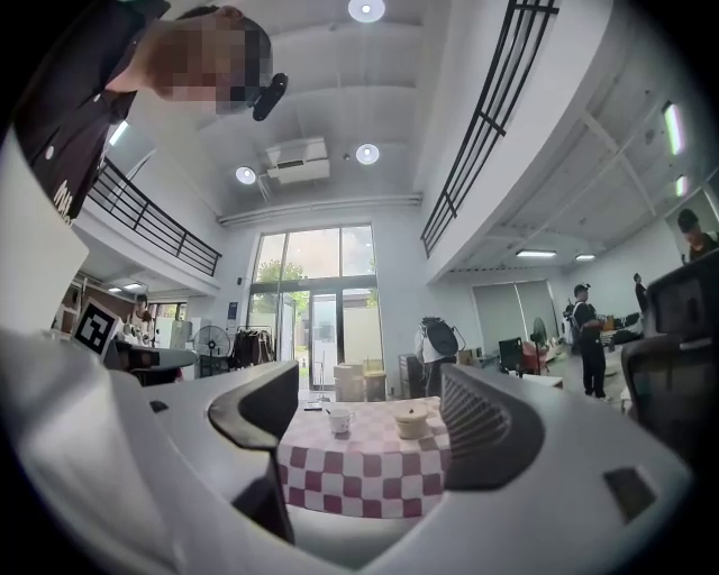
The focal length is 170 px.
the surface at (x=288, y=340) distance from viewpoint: 4.0 m
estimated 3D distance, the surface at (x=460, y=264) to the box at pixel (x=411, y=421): 3.7 m
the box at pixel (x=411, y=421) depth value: 0.5 m
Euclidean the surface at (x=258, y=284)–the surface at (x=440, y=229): 4.7 m
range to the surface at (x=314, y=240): 4.7 m
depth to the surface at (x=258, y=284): 4.2 m
